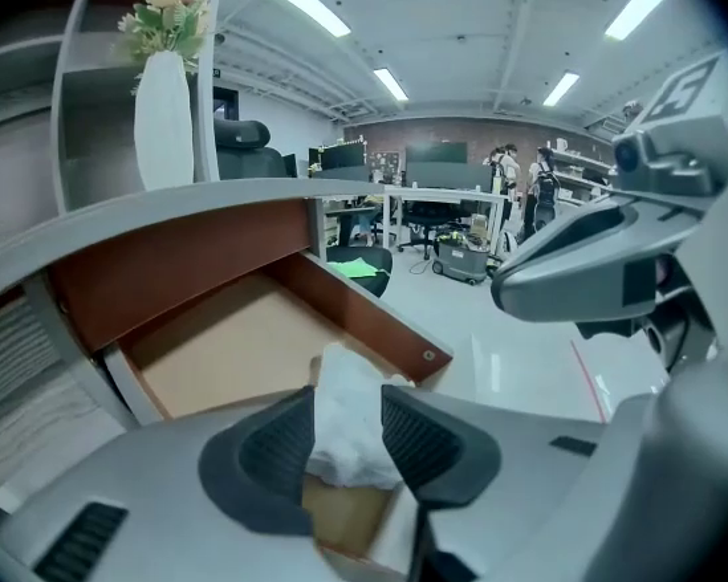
The camera is separated from the point at (389, 200) by 2.09 meters.
The camera sees the point at (446, 373) at a depth of 0.18 meters.
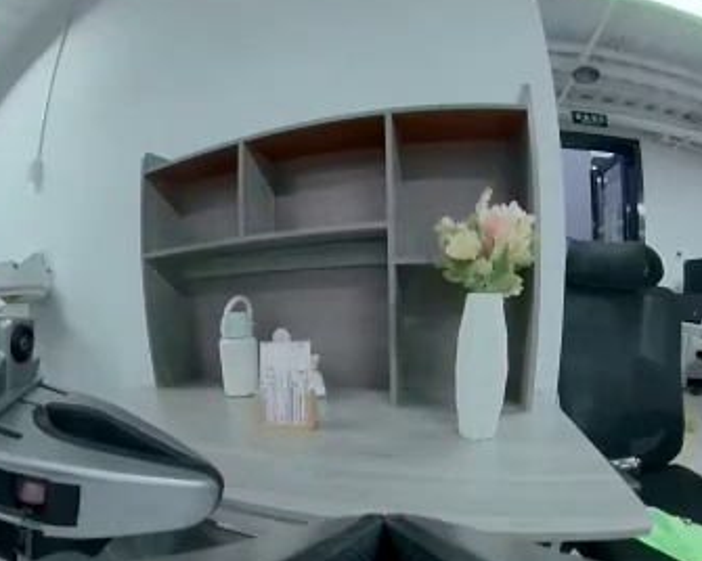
The camera is separated from the point at (522, 356) by 0.53 meters.
The camera sees the point at (191, 312) at a depth of 0.85 meters.
